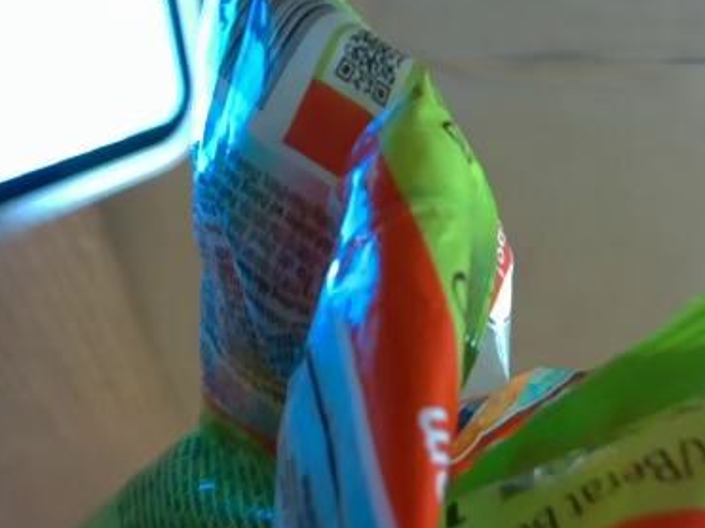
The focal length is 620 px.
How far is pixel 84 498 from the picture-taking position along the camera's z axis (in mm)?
262

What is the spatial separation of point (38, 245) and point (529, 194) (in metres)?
0.185

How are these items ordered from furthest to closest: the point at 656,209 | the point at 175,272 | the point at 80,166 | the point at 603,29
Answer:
the point at 175,272, the point at 656,209, the point at 603,29, the point at 80,166

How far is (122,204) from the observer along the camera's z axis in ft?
0.889

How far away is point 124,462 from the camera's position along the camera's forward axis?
0.287 metres

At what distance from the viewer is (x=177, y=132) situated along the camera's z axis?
0.563 ft

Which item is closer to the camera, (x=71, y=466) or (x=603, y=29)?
(x=603, y=29)

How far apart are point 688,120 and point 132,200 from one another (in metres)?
0.226

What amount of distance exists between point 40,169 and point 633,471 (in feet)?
0.424

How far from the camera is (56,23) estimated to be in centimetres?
13.4

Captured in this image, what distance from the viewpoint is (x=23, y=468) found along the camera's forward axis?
0.759 feet

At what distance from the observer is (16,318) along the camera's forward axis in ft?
0.733

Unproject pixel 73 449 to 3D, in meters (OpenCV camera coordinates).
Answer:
(-0.110, 0.074, 0.254)

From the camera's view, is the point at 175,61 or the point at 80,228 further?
the point at 80,228

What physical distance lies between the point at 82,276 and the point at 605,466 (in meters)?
0.230

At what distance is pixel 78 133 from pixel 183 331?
0.191 metres

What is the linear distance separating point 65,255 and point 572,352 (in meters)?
0.219

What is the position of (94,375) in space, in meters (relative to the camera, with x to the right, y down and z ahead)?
(-0.106, 0.046, 0.263)

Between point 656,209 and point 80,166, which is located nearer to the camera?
point 80,166

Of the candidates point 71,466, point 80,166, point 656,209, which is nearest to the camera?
point 80,166

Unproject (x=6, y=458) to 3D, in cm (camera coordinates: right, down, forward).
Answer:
(-11.9, 6.8, 22.4)

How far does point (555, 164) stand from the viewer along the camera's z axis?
23.4 cm

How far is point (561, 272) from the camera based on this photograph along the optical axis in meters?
0.259
